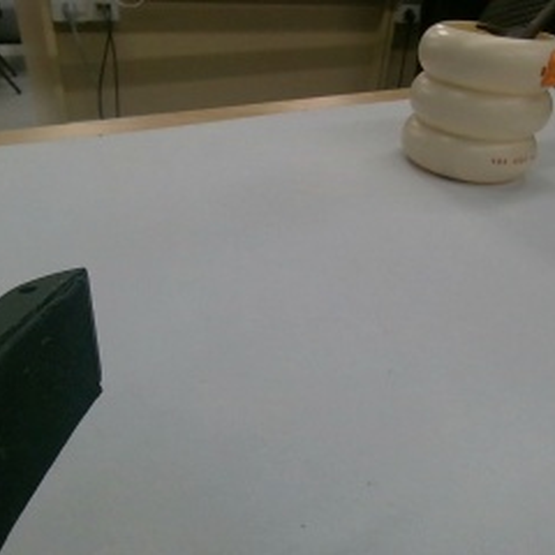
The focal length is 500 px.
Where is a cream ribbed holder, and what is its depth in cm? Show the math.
Pixel: (479, 95)
Endpoints: (470, 181), (497, 38)
Size in pixels = √((497 − 470)² + (181 − 38)²) = 146 px
Actual size ≈ 9.5 cm
Distance from the camera = focal length × actual size ÷ size in pixels = 500 × 9.5 ÷ 146 = 32.5 cm
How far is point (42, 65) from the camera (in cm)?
147.0
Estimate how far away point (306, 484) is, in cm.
16.1
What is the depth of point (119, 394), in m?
0.185
